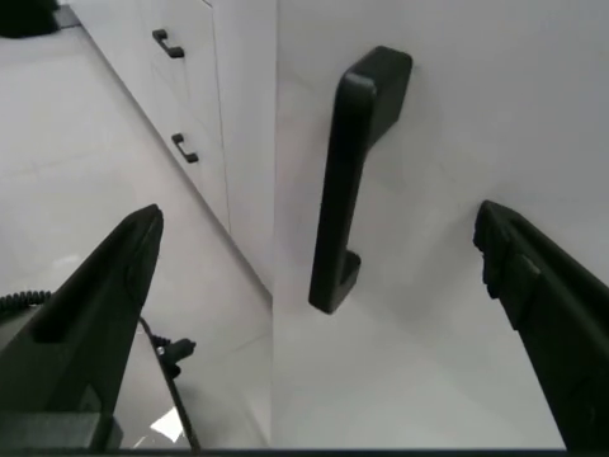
1. What's the as-the-crow-flies distance from point (196, 262) to point (179, 158) in mm? Answer in JSON.
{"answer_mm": 253}
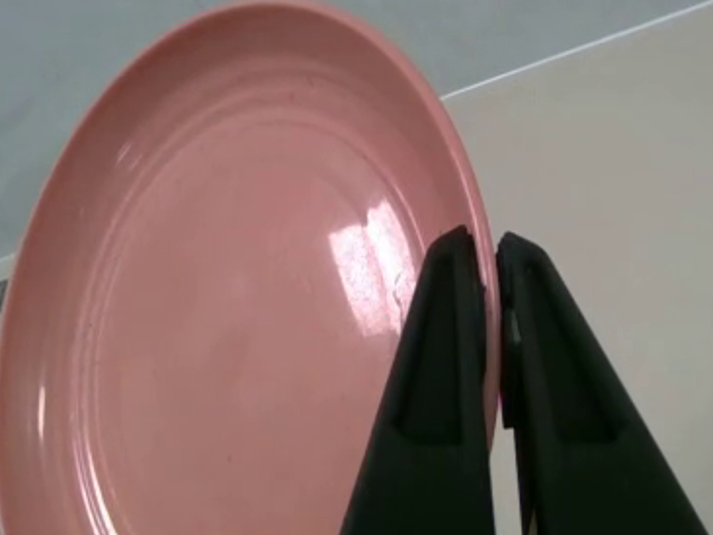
2. What's the as-the-crow-flies distance from the glossy round pink plate at (211, 348) to point (55, 100) in mm? Answer in JSON.
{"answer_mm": 950}
